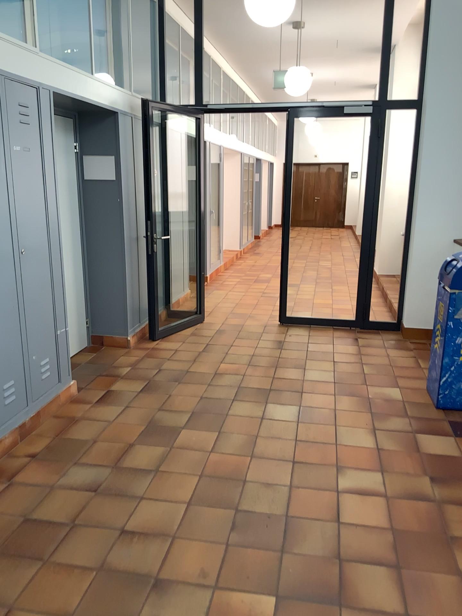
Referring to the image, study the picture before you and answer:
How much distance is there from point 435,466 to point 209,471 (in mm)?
1297

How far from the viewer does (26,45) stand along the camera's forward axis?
3.07m

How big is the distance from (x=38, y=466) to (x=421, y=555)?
203cm

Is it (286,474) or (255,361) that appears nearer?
(286,474)

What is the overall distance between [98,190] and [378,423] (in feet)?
10.3

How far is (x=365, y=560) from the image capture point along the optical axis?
2.21m

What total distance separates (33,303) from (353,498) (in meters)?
2.21

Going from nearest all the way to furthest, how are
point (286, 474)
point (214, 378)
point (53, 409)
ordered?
point (286, 474) < point (53, 409) < point (214, 378)

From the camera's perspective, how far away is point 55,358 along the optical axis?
3.59 metres

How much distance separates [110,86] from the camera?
4.26m

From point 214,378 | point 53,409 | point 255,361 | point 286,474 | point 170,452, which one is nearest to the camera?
point 286,474

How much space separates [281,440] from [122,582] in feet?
4.60

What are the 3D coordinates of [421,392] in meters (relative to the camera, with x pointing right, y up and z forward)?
(1.48, -0.70, 3.96)

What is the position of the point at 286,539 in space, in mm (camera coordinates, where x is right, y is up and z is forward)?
(258, -1088, 2344)

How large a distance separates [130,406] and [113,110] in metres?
2.62

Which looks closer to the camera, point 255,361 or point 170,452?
point 170,452

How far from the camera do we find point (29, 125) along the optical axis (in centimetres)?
310

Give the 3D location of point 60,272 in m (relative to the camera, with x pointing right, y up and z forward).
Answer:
(-1.19, 0.21, 3.60)

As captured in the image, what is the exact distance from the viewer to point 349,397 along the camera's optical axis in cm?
388

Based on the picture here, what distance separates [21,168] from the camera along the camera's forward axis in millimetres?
3057

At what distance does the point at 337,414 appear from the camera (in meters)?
3.60

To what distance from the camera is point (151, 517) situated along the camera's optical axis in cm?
249

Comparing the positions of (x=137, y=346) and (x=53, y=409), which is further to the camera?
(x=137, y=346)
